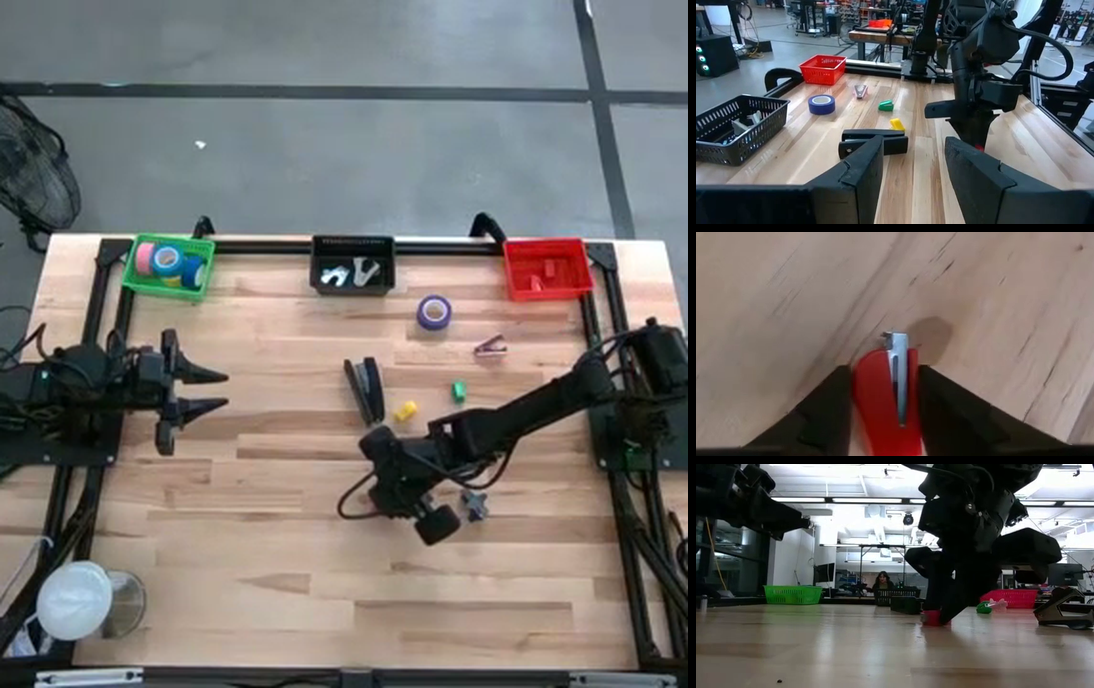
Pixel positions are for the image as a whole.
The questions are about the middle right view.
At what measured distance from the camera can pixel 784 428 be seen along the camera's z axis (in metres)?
0.06

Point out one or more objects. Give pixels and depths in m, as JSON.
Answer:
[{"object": "small red stapler remover", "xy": [886, 406], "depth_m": 0.100}]

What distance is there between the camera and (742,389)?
0.345 ft

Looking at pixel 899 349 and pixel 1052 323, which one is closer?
pixel 899 349

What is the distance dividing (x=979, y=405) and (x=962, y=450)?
12 mm

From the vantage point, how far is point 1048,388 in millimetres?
133

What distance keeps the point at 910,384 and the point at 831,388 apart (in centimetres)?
3.0

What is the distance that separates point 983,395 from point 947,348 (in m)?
0.02

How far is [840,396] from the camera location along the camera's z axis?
81mm

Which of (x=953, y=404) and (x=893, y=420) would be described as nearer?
(x=953, y=404)

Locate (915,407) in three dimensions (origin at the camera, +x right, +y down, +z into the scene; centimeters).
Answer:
(0.6, 2.0, 10.2)

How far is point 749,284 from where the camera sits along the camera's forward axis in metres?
0.11

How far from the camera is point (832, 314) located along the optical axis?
117mm

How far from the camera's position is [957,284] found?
0.428ft

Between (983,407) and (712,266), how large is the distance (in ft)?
0.33

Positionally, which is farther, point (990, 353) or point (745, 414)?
point (990, 353)

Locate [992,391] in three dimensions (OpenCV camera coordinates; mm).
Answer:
(36, 18, 127)

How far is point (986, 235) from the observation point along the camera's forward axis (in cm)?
13.7
